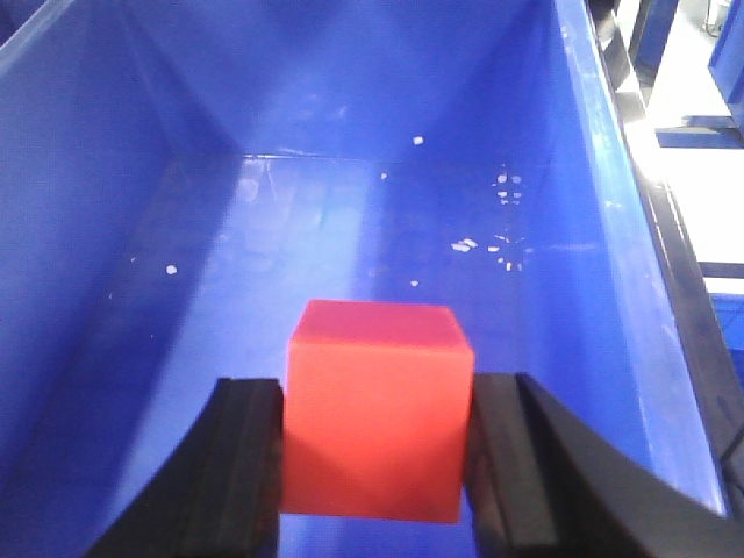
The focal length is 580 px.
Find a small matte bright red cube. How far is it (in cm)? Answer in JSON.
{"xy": [378, 407], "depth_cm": 10.4}
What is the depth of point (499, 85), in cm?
46.7
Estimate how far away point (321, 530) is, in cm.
32.5
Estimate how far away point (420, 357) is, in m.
0.10
